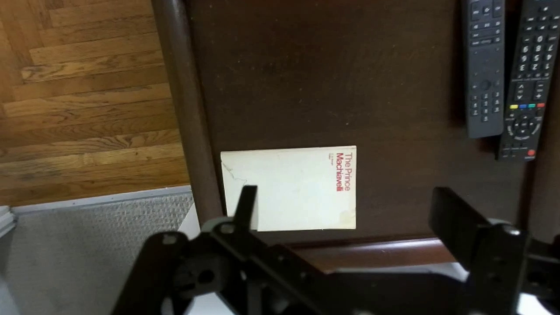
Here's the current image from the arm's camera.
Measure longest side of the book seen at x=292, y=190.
Looks like 19.0 cm.
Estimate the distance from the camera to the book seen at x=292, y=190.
Around 46.7 cm.
